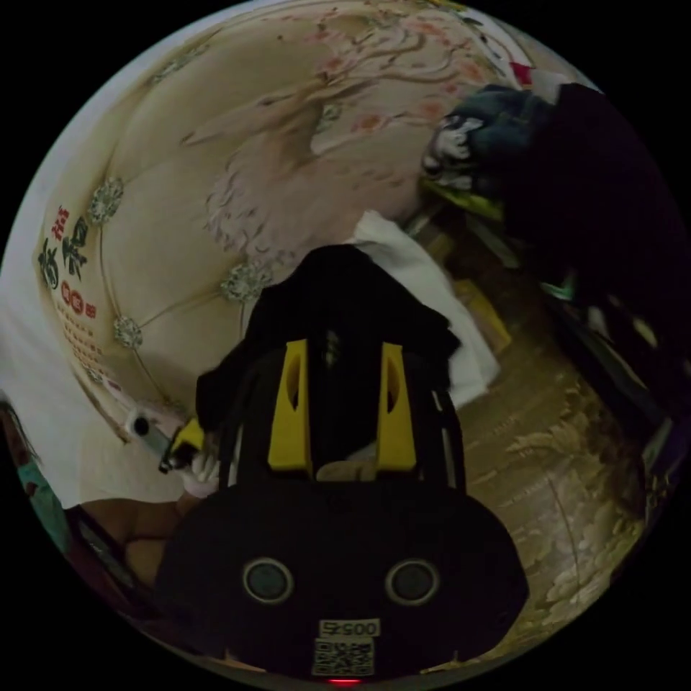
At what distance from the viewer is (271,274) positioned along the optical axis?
429mm

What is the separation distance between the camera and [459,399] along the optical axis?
24.1cm

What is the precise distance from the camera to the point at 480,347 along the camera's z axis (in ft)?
0.86

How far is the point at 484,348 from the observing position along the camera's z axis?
26.1cm

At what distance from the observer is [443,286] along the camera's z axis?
0.30m

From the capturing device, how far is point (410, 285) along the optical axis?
316 millimetres

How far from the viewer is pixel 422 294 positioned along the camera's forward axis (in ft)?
1.00
